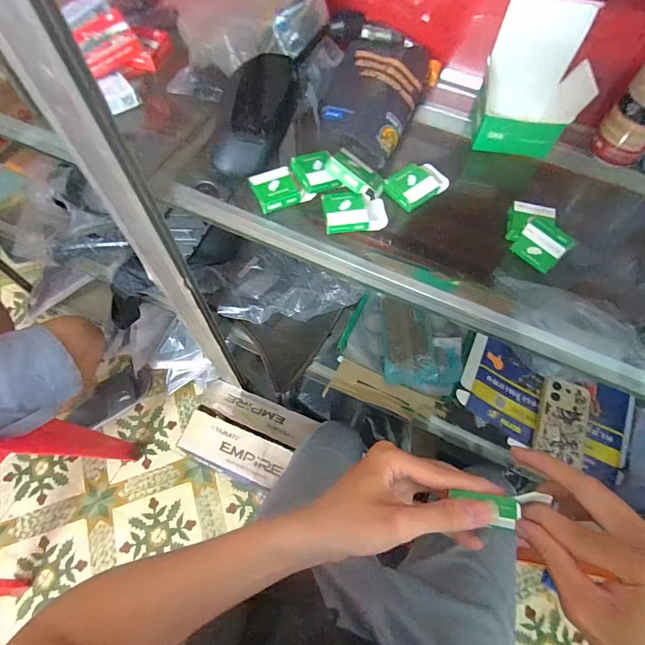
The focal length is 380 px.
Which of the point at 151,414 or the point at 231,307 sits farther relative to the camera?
the point at 151,414

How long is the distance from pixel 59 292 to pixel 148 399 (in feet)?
1.35

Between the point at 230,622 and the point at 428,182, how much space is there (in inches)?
20.39

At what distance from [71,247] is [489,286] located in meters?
0.80

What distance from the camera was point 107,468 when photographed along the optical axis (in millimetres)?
1017

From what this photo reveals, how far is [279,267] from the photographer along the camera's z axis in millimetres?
708

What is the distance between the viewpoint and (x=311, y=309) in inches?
29.83

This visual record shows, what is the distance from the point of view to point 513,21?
43.3 cm

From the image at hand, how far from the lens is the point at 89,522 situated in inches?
37.79

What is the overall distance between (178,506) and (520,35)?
1143 mm

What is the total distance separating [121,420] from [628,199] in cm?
120.7

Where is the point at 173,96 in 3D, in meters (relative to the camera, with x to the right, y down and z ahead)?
(-0.197, -0.299, 0.518)

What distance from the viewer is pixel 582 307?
62.7cm

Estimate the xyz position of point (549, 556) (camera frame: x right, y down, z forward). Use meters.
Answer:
(0.159, 0.165, 0.262)

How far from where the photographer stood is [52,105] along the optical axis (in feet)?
1.09

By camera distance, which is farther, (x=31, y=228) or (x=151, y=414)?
(x=151, y=414)

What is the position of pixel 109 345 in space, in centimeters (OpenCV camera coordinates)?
(-61.2, 6.8, 109.4)

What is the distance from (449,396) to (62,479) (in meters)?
1.02

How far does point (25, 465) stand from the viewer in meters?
1.01

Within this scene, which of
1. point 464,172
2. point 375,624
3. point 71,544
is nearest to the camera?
point 375,624

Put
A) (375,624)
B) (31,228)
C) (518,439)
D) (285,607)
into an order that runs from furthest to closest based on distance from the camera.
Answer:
(31,228) → (518,439) → (375,624) → (285,607)

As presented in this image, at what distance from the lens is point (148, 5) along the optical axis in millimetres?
572

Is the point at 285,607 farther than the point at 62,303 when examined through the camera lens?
No
